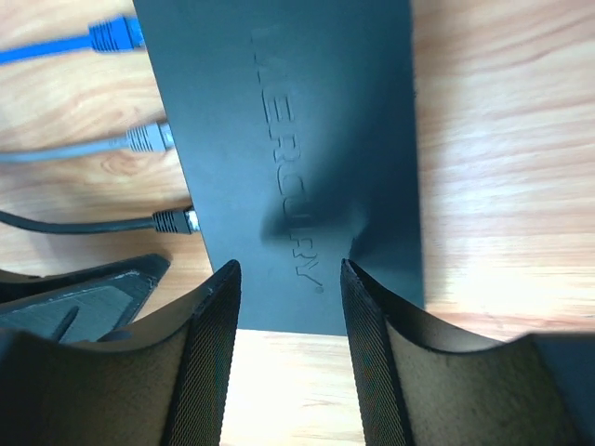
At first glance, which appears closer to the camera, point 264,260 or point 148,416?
point 148,416

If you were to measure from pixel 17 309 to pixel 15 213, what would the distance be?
0.369 ft

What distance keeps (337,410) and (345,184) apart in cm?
16.5

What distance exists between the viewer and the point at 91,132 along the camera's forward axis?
19.6cm

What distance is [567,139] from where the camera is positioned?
134 mm

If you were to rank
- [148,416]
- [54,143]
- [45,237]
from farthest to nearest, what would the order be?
[45,237], [54,143], [148,416]

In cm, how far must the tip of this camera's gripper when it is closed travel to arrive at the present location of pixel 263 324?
4.9

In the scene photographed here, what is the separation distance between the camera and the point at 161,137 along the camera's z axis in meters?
0.165

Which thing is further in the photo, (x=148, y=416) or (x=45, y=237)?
(x=45, y=237)

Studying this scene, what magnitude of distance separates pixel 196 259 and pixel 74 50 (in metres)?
0.120

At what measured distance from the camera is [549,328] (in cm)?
16.7

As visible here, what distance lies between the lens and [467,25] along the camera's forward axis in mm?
128

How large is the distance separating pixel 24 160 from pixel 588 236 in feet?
0.967

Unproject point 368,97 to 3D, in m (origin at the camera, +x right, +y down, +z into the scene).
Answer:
(0.026, -0.043, 0.123)

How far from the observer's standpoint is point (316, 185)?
5.66 inches

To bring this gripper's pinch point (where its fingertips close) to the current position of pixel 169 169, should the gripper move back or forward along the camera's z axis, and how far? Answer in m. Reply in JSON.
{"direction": "forward", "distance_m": 0.042}

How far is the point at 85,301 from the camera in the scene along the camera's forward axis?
6.73 inches

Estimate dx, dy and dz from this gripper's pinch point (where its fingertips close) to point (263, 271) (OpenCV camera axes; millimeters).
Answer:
(-13, 3, 20)

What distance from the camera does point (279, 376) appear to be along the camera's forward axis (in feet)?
0.768

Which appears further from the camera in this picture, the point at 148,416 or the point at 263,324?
the point at 263,324

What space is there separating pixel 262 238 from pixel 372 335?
0.079 m

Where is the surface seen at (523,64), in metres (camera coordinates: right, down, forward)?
(0.083, -0.056, 0.128)

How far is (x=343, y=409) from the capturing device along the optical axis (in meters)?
0.229

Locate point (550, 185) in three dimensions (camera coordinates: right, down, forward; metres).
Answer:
(0.103, -0.014, 0.142)

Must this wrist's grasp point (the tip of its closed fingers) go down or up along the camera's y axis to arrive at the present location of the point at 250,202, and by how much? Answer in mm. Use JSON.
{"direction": "up", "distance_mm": 29}

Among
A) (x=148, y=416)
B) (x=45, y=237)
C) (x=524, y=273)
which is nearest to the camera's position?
(x=148, y=416)

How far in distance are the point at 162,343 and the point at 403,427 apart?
0.051 m
